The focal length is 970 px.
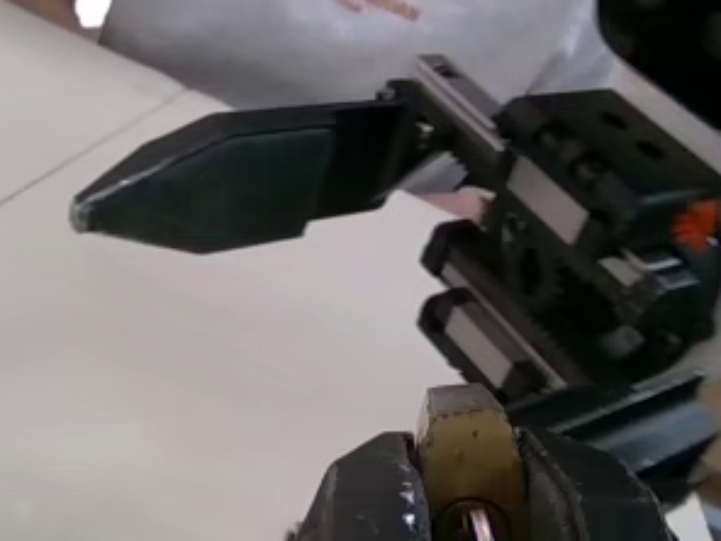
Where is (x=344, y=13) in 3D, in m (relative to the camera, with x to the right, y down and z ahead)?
(-0.012, -0.193, 0.757)

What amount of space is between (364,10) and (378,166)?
58.4cm

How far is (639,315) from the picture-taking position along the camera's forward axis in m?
0.164

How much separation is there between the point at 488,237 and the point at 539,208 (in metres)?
0.026

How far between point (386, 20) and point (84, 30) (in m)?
0.246

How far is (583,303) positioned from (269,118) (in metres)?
0.068

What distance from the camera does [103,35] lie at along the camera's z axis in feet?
2.628

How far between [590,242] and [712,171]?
1.05 inches

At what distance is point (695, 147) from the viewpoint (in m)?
0.177

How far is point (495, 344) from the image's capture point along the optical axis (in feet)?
0.642

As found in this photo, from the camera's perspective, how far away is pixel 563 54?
779 millimetres

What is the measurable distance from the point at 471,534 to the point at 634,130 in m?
0.111

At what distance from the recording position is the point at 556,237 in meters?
0.177

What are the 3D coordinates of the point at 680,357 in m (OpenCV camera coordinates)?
(0.060, 0.016, 0.178)

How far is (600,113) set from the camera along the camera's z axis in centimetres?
18.1

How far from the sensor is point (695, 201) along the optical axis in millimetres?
168

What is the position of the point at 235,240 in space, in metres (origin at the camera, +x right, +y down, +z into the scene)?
(-0.024, -0.005, 0.184)

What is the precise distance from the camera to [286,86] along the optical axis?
30.79 inches
